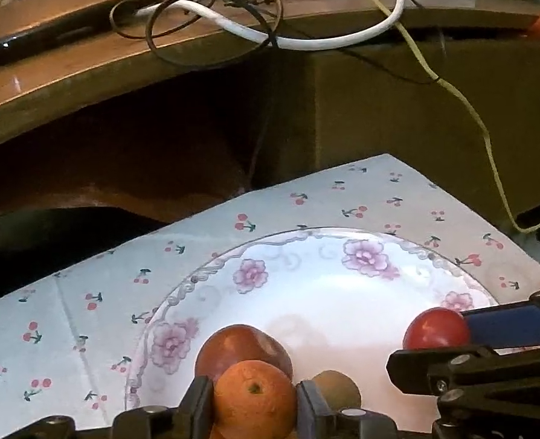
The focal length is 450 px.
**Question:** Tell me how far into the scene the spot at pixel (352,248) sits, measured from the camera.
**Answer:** approximately 0.245 m

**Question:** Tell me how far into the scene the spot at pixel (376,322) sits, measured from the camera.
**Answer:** approximately 0.229 m

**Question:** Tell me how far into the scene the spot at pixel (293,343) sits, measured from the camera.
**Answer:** approximately 0.223 m

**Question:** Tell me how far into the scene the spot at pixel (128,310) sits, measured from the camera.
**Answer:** approximately 0.257 m

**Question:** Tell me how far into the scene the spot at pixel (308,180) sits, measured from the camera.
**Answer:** approximately 0.344 m

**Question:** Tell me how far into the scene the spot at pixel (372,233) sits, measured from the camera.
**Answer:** approximately 0.244 m

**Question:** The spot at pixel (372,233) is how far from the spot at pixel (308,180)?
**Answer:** approximately 0.110 m

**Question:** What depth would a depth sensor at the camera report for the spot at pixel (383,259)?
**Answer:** approximately 0.240 m

